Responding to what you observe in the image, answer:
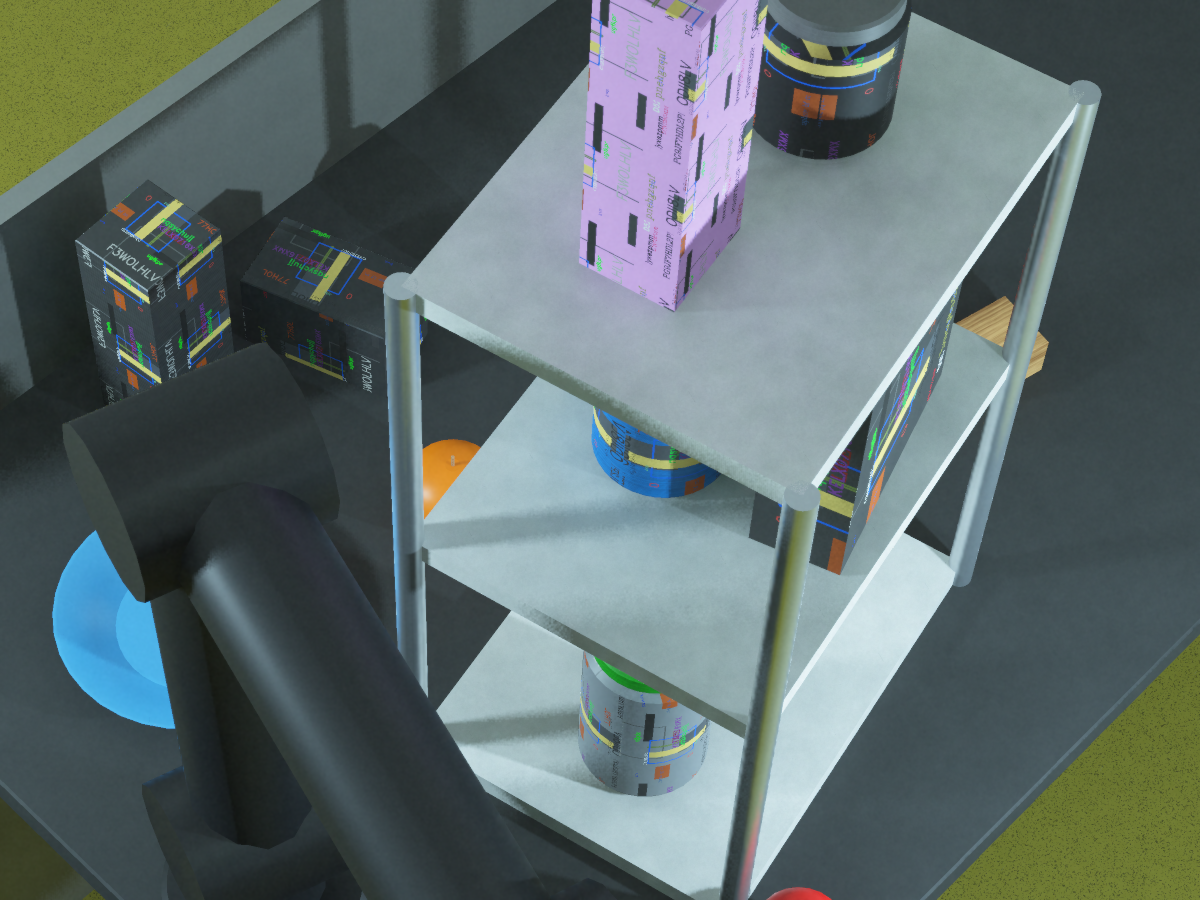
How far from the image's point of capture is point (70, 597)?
2.049m

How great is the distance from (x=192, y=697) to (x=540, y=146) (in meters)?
0.371

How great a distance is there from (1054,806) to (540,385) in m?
1.204

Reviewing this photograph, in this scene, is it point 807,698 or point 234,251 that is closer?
point 807,698

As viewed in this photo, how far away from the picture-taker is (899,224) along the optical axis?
1.617m

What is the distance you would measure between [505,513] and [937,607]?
425 millimetres

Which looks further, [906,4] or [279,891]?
[279,891]

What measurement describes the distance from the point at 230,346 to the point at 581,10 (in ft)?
1.566

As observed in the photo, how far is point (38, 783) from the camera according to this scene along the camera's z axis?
1.987 meters

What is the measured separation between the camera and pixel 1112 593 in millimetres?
2106

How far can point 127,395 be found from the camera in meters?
2.126

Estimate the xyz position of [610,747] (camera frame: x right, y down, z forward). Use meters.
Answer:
(0.007, 0.197, 1.931)

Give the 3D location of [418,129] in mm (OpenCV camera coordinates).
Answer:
(-145, -256, 2330)

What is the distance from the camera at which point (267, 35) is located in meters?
2.126

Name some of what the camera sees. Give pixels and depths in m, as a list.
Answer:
- box [153,292]: 1.990 m

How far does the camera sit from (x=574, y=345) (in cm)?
156.2

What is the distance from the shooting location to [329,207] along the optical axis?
7.485 ft
